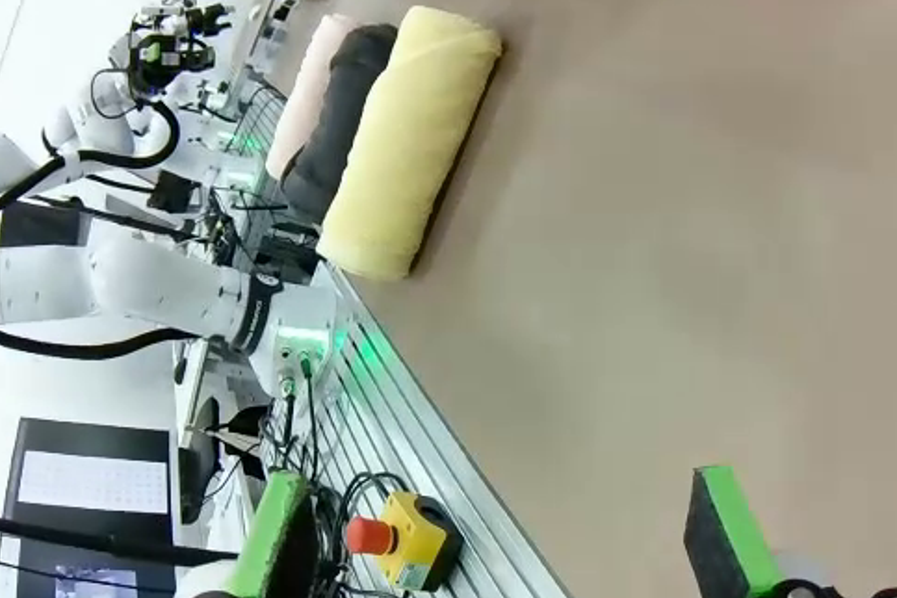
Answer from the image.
Q1. how long is the yellow towel at (x=422, y=103) actually, not in the image
No need to be exact.
A1. 21 cm.

Q2. The yellow towel at (x=422, y=103): how wide? No need to be exact.
A2. 7 cm.

Q3. Say the depth of the dark grey towel at (x=311, y=182). No need to be exact.
A3. 63 cm.

